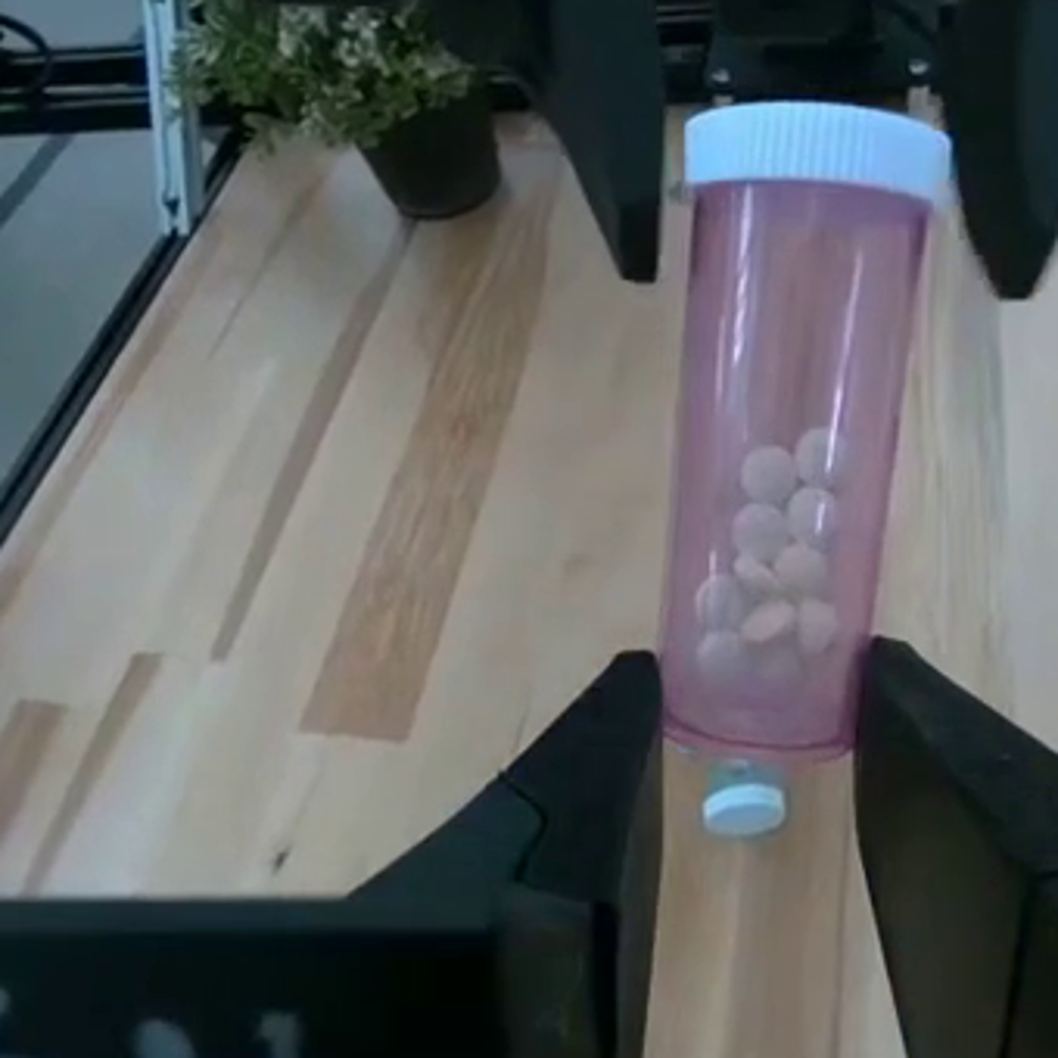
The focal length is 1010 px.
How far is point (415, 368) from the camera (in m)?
0.503
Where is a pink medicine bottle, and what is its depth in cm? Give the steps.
Pixel: (816, 185)
Opposite edges: (788, 760), (820, 104)
Span in pixels = √((820 − 788)² + (760 − 104)²) = 657 px
Physical span ≈ 6.7 cm
Distance = focal length × physical span ÷ span in pixels = 1010 × 6.7 ÷ 657 = 10.3 cm
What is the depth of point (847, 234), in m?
0.103
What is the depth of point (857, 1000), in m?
0.309
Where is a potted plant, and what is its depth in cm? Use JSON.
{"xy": [340, 76], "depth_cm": 43.8}
